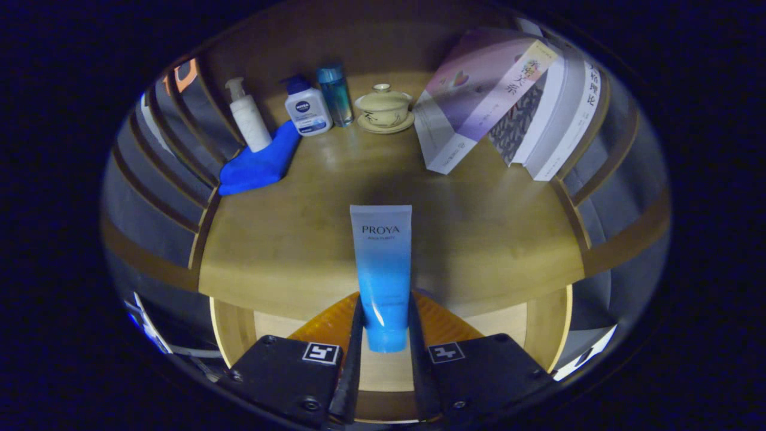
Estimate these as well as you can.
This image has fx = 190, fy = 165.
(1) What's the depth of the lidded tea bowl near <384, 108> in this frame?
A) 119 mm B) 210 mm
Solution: B
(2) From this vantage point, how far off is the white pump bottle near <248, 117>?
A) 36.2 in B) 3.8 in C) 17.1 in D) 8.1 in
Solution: D
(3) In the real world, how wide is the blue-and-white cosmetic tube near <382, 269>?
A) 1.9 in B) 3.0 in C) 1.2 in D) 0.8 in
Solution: C
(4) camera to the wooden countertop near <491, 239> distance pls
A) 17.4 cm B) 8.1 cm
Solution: A
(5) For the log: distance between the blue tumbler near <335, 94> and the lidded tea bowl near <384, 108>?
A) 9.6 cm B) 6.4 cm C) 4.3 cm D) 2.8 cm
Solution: A
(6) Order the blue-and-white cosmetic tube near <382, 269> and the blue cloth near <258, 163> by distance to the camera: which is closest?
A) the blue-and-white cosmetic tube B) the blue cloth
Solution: A
